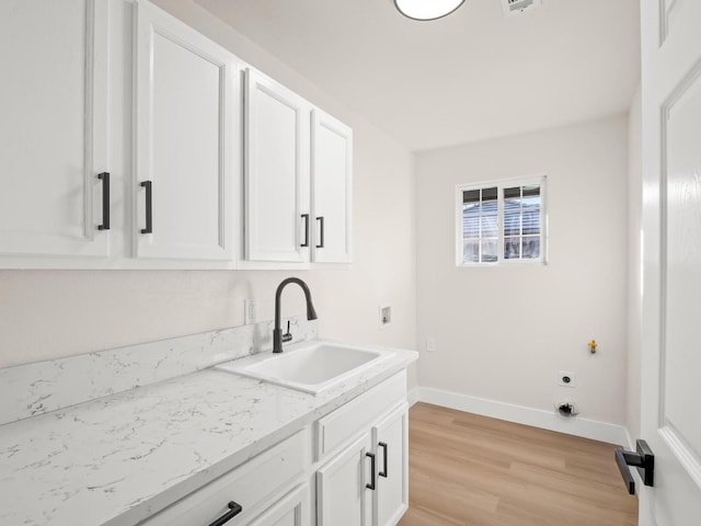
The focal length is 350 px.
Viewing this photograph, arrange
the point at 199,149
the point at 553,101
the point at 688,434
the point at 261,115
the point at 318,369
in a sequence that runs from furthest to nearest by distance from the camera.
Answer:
the point at 553,101
the point at 318,369
the point at 261,115
the point at 199,149
the point at 688,434

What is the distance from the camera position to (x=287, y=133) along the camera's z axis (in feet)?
5.04

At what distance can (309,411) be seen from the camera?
1072 mm

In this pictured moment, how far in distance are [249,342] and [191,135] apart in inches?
38.4

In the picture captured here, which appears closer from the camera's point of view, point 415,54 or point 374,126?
point 415,54

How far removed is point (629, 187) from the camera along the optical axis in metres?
2.62

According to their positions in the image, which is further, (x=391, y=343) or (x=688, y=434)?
(x=391, y=343)

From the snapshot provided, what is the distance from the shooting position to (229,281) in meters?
1.69

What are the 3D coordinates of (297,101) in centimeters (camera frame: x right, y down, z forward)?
(-24, -72, 158)

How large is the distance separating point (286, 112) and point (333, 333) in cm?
143

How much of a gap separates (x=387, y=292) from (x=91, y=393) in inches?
89.6

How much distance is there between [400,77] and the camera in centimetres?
215

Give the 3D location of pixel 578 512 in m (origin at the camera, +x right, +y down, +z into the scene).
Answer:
(1.26, 1.38, 1.94)

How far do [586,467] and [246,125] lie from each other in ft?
9.64

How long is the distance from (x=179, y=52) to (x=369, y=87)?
1.41 meters

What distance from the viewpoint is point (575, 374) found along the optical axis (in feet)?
9.41

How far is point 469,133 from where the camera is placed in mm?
3055

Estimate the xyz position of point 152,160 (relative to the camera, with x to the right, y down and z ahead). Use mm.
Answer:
(-575, -298, 1024)

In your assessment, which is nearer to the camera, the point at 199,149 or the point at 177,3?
the point at 199,149

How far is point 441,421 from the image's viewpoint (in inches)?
122

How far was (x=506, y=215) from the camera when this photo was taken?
3.26m

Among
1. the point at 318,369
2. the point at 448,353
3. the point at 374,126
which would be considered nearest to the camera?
the point at 318,369

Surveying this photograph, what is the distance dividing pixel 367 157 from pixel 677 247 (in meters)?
2.42
